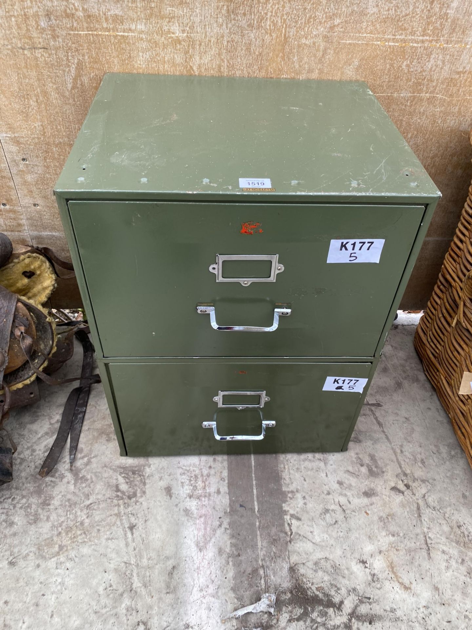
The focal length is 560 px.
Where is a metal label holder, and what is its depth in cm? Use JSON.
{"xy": [246, 257], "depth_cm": 75.2}
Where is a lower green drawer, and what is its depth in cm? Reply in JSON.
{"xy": [239, 409], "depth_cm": 98.3}
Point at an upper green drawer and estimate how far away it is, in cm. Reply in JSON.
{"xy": [189, 244], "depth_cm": 74.0}
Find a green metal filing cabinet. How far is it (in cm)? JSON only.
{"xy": [241, 257], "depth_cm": 75.1}
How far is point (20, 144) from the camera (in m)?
1.031
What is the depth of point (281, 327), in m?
0.841
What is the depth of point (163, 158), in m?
0.745
